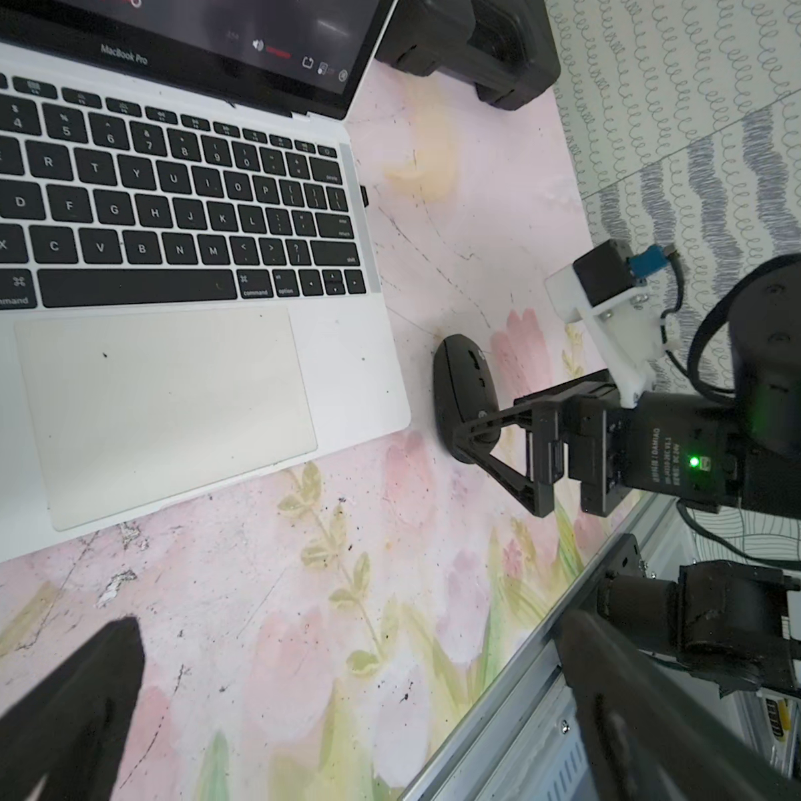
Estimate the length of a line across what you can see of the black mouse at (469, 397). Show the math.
Actual size ≈ 5.0 cm
Edge pixels: (434, 400), (496, 396)
Apparent size = sqrt((496 - 434)^2 + (400 - 396)^2) = 62 px
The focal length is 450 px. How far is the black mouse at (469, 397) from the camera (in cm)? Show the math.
Distance from the camera = focal length * actual size / apparent size = 450 * 5.0 / 62 = 36.3 cm
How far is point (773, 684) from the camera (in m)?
0.35
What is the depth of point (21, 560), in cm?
18.4
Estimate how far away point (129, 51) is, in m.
0.23
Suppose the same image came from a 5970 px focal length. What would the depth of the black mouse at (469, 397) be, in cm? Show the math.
Distance from the camera = focal length * actual size / apparent size = 5970 * 5.0 / 62 = 481.5 cm
